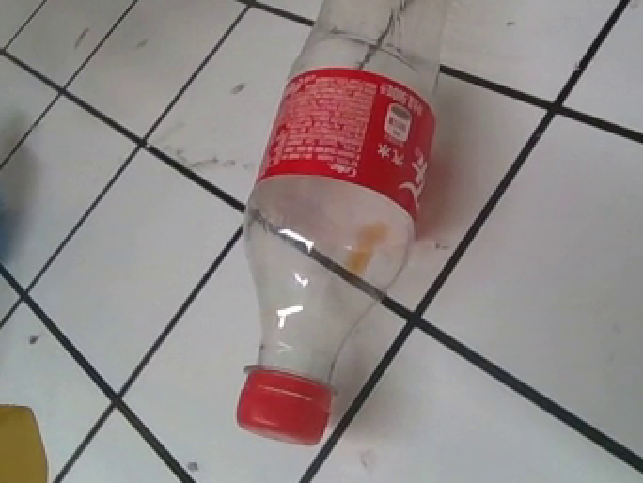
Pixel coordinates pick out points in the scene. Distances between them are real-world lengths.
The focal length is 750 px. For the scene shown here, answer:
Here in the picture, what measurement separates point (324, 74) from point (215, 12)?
0.184 m

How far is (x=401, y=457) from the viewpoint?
0.261m

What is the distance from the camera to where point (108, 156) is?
16.28 inches

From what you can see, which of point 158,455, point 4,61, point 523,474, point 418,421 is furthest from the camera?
point 4,61

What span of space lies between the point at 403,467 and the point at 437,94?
15.4 centimetres

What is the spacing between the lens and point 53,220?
1.353 ft

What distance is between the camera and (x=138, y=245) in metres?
0.371

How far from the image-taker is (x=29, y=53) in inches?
20.04

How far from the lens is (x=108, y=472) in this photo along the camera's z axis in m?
0.319

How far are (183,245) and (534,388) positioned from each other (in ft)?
0.588

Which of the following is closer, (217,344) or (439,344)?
(439,344)

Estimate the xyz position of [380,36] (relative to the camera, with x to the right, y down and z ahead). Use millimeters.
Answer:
(23, -80, 285)

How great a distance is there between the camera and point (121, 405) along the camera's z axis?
332 millimetres

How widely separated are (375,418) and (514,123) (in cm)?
12.7

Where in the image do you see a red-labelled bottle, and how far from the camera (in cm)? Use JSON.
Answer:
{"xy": [346, 218], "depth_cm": 25.6}

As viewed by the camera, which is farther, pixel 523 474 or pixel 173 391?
pixel 173 391

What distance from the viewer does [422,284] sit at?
284 millimetres

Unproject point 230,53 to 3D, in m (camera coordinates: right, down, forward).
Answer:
(-0.050, -0.103, 0.401)
